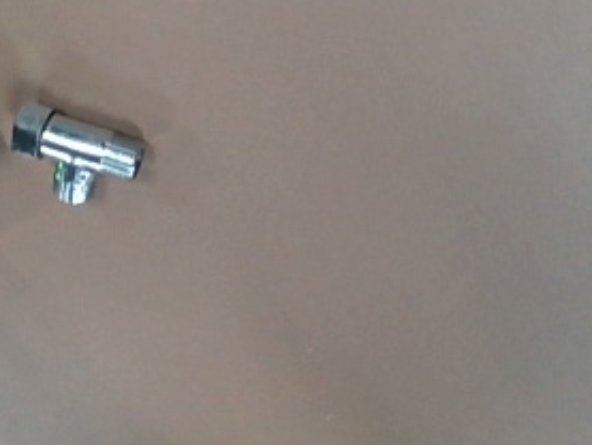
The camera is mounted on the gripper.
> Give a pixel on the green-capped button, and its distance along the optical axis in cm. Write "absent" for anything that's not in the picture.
absent
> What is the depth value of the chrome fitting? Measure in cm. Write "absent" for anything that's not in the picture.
Approximately 35.8 centimetres.
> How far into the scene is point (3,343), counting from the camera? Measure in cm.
About 44.7 centimetres.
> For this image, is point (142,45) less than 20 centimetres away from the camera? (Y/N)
N.
